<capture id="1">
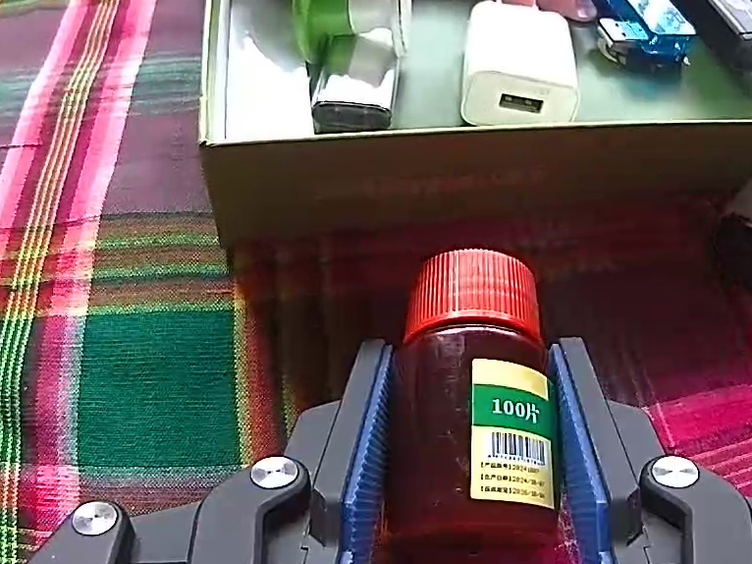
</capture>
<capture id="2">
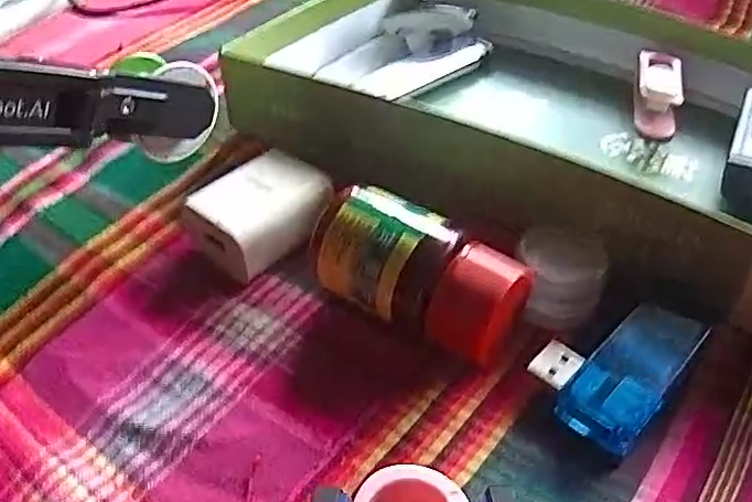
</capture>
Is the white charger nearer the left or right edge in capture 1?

right

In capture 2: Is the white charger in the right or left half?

left

